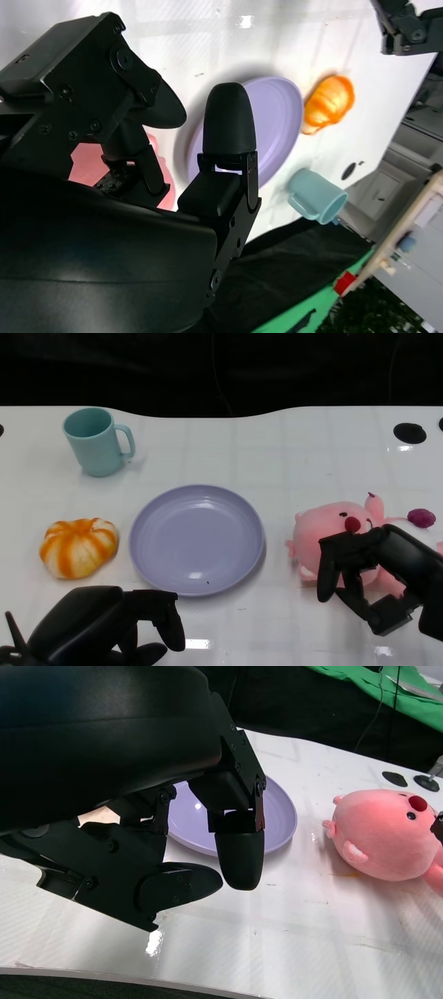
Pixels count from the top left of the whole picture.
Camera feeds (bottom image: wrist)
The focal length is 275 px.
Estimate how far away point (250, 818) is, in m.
0.135
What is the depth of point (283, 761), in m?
0.518
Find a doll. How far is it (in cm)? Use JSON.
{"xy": [387, 836], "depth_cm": 28.7}
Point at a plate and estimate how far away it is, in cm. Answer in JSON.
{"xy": [277, 814], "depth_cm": 37.3}
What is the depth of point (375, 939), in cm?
28.7
